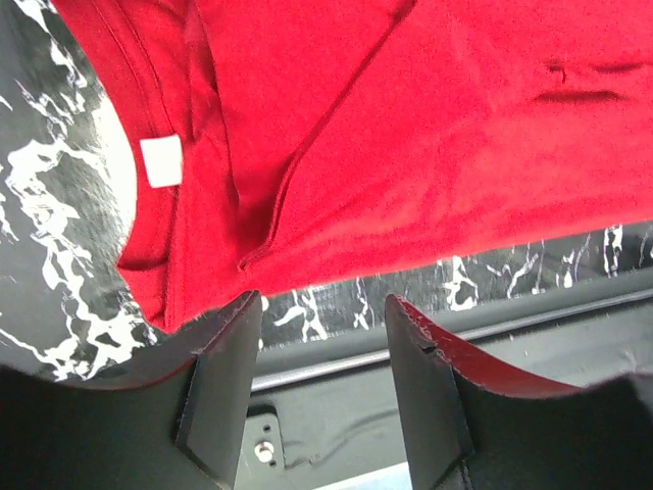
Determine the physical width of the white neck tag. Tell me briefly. 2.0 cm
